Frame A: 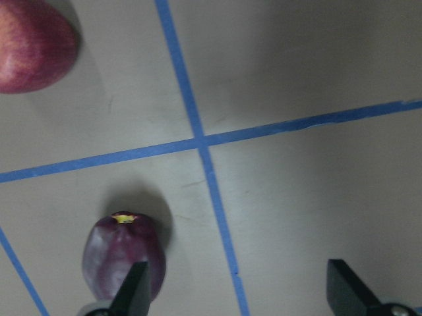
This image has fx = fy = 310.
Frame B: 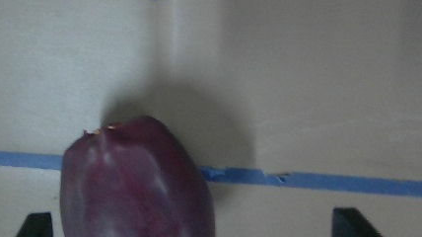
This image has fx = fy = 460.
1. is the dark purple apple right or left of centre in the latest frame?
left
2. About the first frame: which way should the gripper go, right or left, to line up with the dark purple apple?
left
